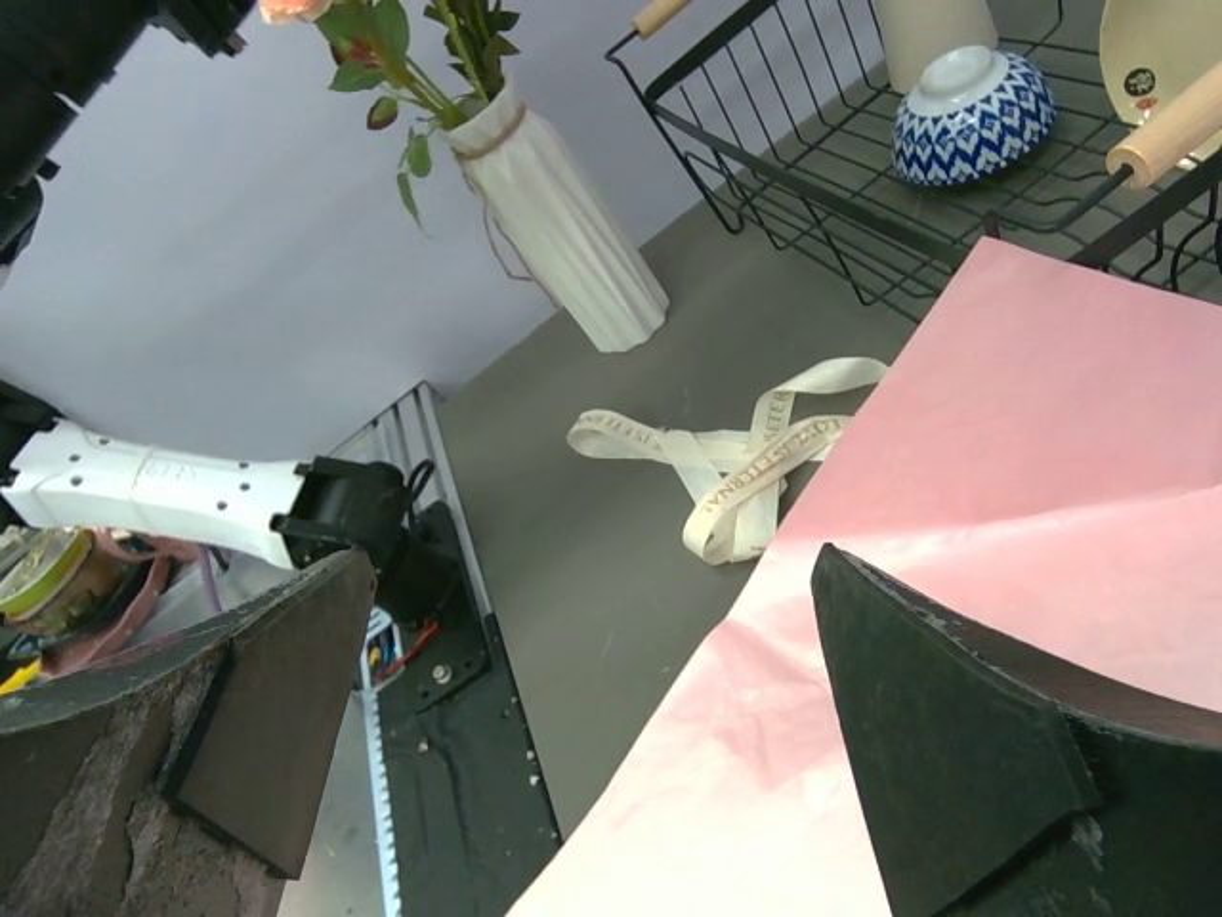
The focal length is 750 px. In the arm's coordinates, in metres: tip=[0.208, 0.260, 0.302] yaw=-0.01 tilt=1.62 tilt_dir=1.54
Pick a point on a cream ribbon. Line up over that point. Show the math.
Cream ribbon: at (732, 469)
Spot straight below the gripper: (904, 888)
Error right in the picture ≈ -0.050 m
Error up in the picture ≈ 0.274 m
Picture right, in the arm's axes = (cos(yaw), sin(yaw)) = (cos(-0.01), sin(-0.01)) = (1.000, -0.010)
Picture up, in the arm's axes = (-sin(yaw), cos(yaw)) = (0.010, 1.000)
Move = error right * picture right + error up * picture up = -0.050 * (1.000, -0.010) + 0.274 * (0.010, 1.000) = (-0.047, 0.275) m
New position = tip + move = (0.208, 0.260) + (-0.047, 0.275) = (0.161, 0.535) m
Distance to move = sqrt((-0.047)^2 + 0.275^2) = 0.279 m
Lined up before the move (within 0.02 m)? 0.279 >= 0.02, so no
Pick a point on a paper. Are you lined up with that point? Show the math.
Paper: at (1028, 469)
Spot straight below the gripper: (904, 888)
Error right in the picture ≈ 0.114 m
Error up in the picture ≈ 0.166 m
Picture right, in the arm's axes = (cos(yaw), sin(yaw)) = (cos(-0.01), sin(-0.01)) = (1.000, -0.010)
Picture up, in the arm's axes = (-sin(yaw), cos(yaw)) = (0.010, 1.000)
Move = error right * picture right + error up * picture up = 0.114 * (1.000, -0.010) + 0.166 * (0.010, 1.000) = (0.116, 0.165) m
New position = tip + move = (0.208, 0.260) + (0.116, 0.165) = (0.324, 0.425) m
Distance to move = sqrt(0.116^2 + 0.165^2) = 0.202 m
Lined up (within 0.02 m)? 0.202 >= 0.02, so no
